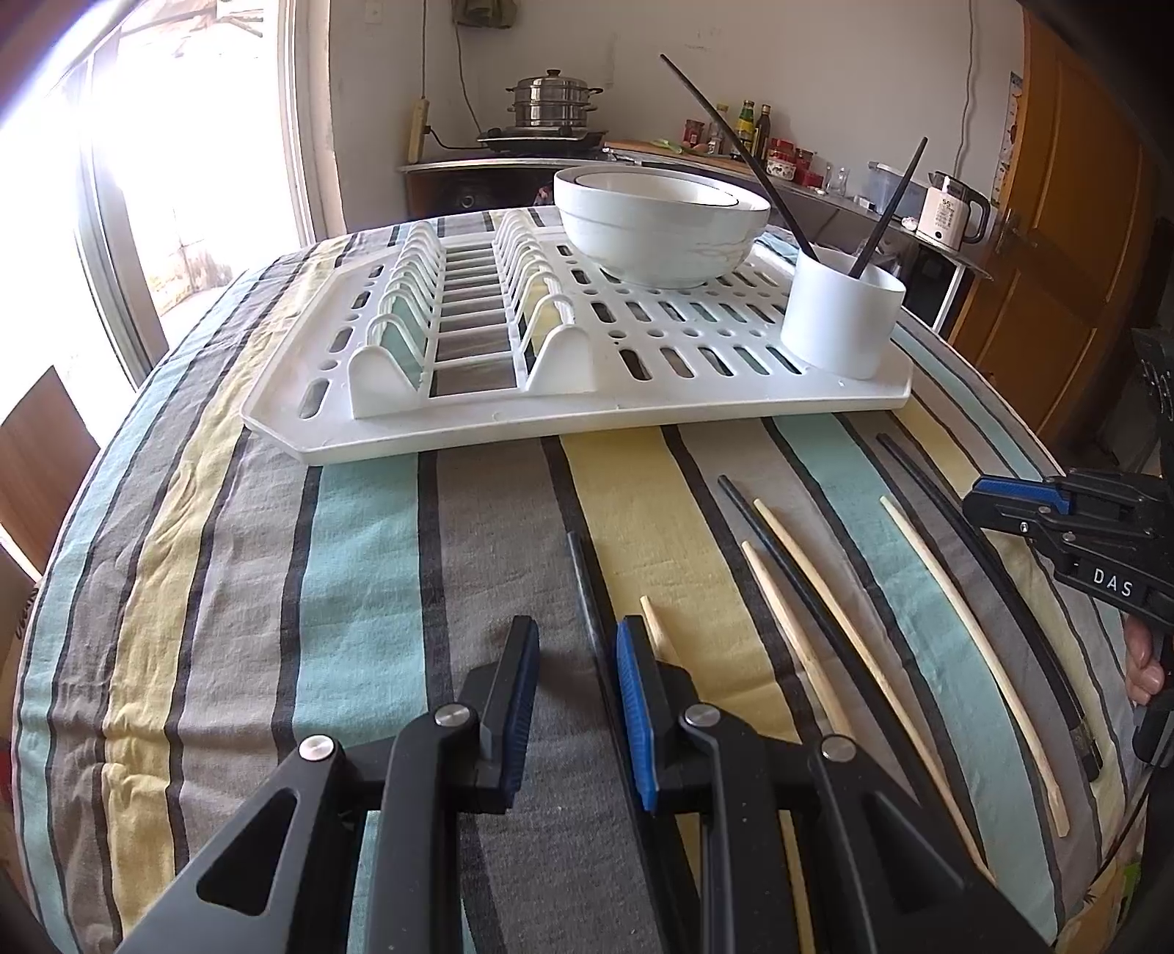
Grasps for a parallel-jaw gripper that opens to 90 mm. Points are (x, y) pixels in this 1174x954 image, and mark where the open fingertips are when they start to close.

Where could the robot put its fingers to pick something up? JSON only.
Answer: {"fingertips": [[311, 411], [458, 382]]}

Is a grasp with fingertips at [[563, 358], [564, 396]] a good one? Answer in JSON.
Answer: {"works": true}

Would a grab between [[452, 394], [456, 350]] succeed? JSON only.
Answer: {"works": false, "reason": "misses"}

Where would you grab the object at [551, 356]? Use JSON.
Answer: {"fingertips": [[514, 373], [611, 378]]}

